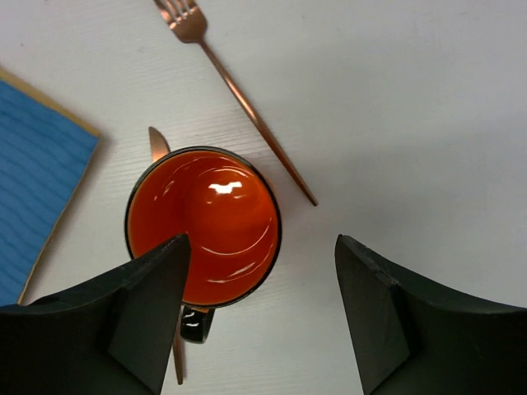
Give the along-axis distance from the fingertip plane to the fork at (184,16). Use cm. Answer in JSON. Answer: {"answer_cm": 18.1}
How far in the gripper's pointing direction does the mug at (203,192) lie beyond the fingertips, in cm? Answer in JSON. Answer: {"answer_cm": 8.7}
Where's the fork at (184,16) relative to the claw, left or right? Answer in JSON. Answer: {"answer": "left"}
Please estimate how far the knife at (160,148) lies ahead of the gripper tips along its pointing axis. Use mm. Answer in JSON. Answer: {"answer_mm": 115}
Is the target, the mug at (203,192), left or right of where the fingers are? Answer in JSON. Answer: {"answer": "left"}
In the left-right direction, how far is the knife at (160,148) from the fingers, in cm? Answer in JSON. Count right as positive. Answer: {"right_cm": -8.1}
